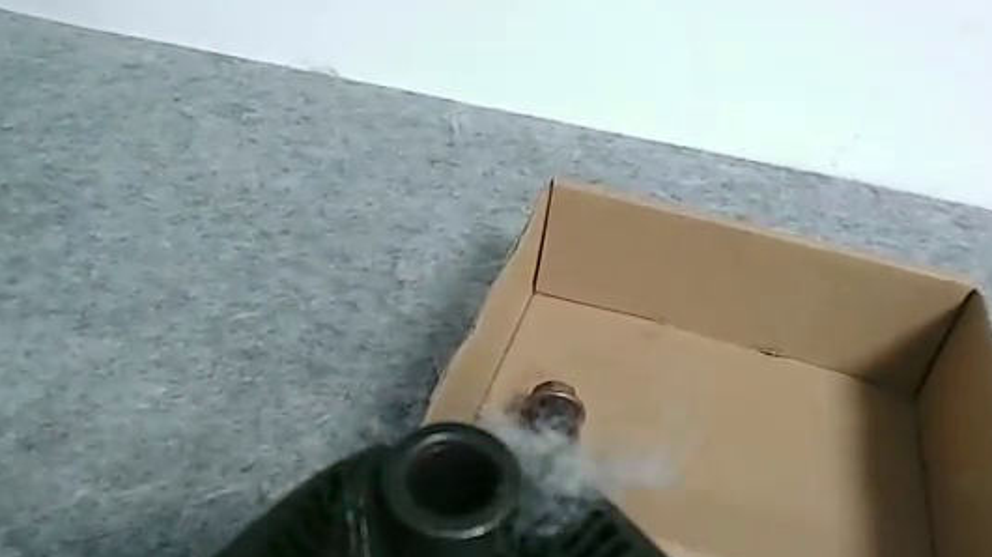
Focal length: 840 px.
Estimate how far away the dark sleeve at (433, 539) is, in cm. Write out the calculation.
Actual size ≈ 2.2 cm
Opposite edges: (350, 532), (514, 547)
Size in the image = √((514 − 350)² + (547 − 532)²) = 165 px
Distance from the camera = focal length × actual size ÷ size in the image = 840 × 2.2 ÷ 165 = 11.2 cm
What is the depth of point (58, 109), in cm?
41.5
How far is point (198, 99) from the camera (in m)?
0.438
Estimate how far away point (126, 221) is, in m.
0.348
